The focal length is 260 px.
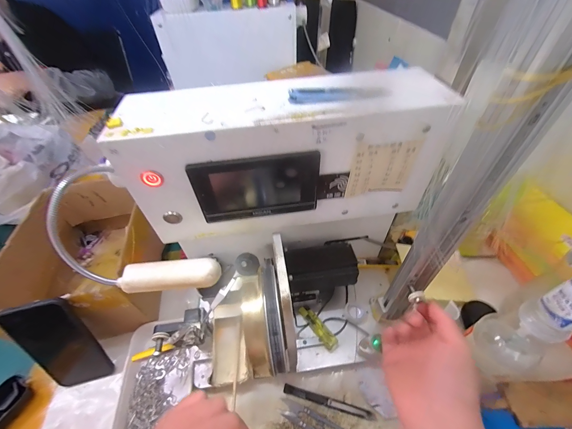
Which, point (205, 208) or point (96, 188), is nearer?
point (205, 208)

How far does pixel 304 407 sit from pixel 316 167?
0.332 m

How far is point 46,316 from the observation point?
12.74 inches

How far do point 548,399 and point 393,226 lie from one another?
27.5cm

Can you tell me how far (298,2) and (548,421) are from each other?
92.7cm

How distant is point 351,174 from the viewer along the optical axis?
0.282 meters

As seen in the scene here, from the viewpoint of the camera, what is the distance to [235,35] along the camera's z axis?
676mm

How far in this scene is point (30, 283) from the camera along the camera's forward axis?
440 millimetres

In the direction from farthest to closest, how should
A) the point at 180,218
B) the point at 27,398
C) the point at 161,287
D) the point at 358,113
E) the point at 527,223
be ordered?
1. the point at 527,223
2. the point at 27,398
3. the point at 180,218
4. the point at 358,113
5. the point at 161,287

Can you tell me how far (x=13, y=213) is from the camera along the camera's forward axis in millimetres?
573

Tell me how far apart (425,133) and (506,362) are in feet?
0.900

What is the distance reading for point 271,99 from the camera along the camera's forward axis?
256mm

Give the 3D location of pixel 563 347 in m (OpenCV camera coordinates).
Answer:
(0.416, 0.201, 0.386)

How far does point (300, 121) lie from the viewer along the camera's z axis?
23.2 cm

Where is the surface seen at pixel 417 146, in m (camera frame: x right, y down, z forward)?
(0.138, -0.071, 0.271)

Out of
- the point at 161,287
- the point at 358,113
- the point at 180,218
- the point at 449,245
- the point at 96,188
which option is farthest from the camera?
the point at 96,188

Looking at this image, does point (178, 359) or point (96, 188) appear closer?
point (178, 359)

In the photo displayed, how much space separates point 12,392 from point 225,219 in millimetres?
414

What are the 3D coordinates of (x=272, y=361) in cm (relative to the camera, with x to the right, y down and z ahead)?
(-1.3, 14.5, 24.9)

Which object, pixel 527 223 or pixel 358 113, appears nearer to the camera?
pixel 358 113

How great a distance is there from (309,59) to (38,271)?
764 millimetres

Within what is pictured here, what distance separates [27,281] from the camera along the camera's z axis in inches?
17.16

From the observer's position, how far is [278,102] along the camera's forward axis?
9.96 inches
